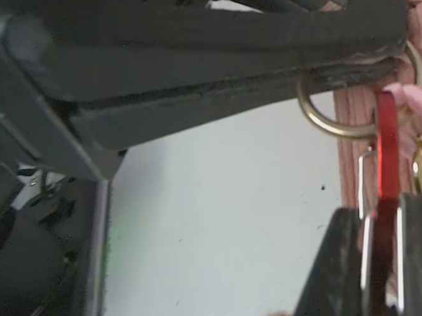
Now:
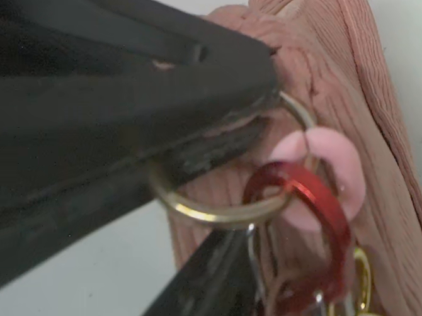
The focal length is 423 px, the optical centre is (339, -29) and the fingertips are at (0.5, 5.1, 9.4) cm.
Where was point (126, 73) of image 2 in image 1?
[287, 12]
